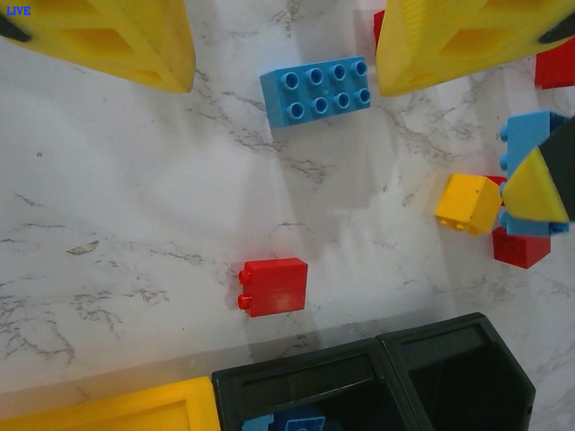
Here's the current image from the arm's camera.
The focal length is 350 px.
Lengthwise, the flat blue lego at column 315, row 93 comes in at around 6.5 centimeters.
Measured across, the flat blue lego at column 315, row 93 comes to 3.0 centimeters.
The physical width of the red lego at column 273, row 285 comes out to 4.1 centimeters.
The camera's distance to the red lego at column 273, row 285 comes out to 22.0 centimeters.
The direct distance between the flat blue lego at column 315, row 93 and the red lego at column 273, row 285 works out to 11.9 centimeters.
